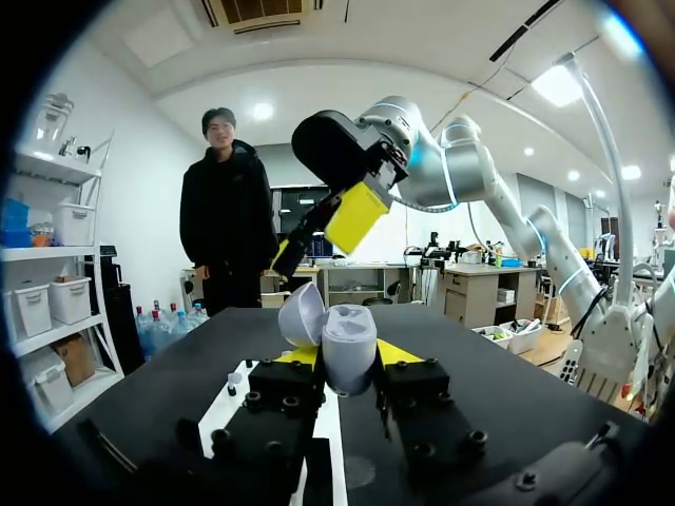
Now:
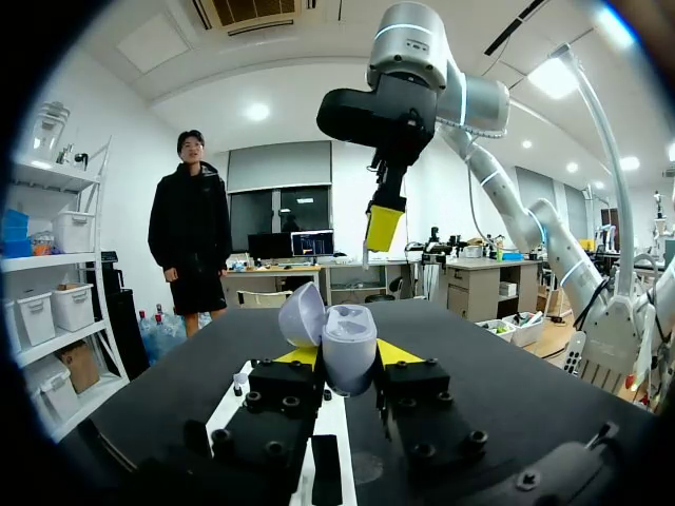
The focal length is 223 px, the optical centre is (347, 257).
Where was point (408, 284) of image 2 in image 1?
[406, 288]
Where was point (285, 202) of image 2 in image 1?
[285, 203]
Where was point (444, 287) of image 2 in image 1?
[442, 292]
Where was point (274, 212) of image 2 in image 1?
[275, 212]
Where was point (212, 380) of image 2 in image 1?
[206, 378]
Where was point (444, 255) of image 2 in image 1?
[443, 260]
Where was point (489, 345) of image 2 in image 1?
[487, 350]
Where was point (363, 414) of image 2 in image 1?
[358, 417]
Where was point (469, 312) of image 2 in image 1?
[466, 318]
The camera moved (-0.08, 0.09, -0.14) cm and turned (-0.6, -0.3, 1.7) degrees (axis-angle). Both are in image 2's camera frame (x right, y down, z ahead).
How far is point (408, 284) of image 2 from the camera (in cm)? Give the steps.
In image 1: (406, 288)
Lens distortion: small
Corrected for the turn = (406, 288) rotated by (0.6, 0.3, -1.7) degrees = (408, 284)
Disparity in x = 408 − 408 = 0 px, too small to triangulate
Depth ≈ 275.2 cm
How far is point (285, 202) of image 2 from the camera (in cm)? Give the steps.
In image 1: (285, 203)
Lens distortion: small
Corrected for the turn = (285, 203) rotated by (0.6, 0.3, -1.7) degrees = (284, 202)
Disparity in x = 284 − 285 = -1 px, too small to triangulate
Depth ≈ 309.8 cm
